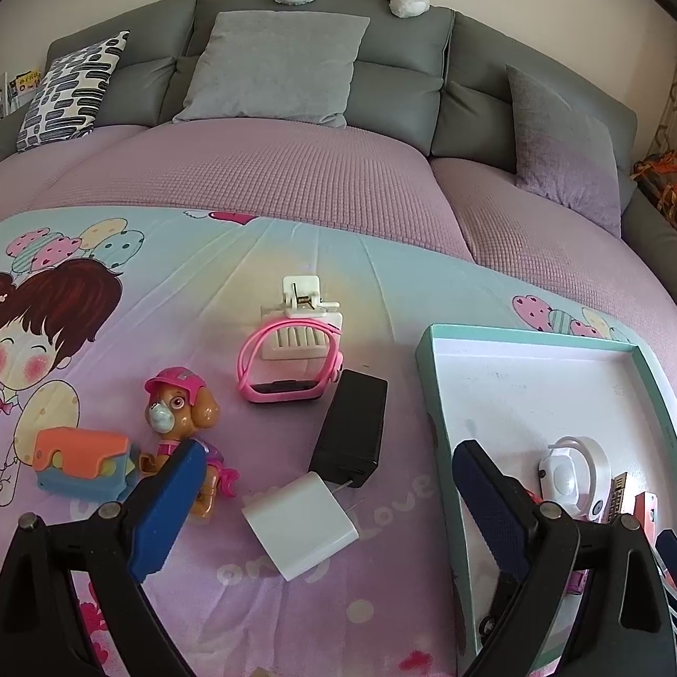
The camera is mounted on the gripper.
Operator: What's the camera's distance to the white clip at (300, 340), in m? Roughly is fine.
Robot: Around 0.21 m.
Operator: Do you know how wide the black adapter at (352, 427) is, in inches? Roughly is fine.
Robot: It measures about 1 in.
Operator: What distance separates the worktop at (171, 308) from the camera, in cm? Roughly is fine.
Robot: 22 cm or so.
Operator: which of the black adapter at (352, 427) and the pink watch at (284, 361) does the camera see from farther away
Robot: The pink watch, by depth.
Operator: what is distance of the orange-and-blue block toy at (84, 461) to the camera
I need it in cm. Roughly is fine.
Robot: 13 cm, roughly.
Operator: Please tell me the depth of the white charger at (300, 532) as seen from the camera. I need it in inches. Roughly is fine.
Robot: The white charger at (300, 532) sits about 5 in away.
